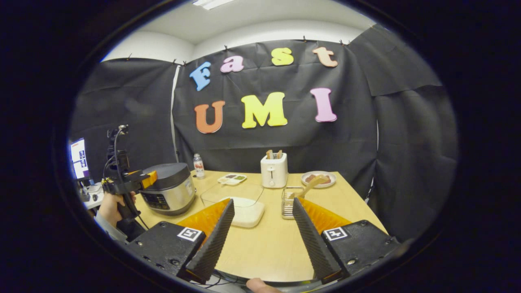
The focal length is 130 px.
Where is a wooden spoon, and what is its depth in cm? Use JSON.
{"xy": [310, 185], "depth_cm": 36.1}
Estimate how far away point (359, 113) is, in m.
0.76
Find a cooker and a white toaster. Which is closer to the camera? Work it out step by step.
Cooker: at (169, 192), depth ≈ 34.7 cm
White toaster: at (274, 170), depth ≈ 63.8 cm
Compare the depths: 34.7 < 63.8
Closer: cooker
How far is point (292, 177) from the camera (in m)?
0.79
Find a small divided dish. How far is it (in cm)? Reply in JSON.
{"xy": [232, 178], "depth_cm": 82.6}
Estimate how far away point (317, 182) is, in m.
0.34
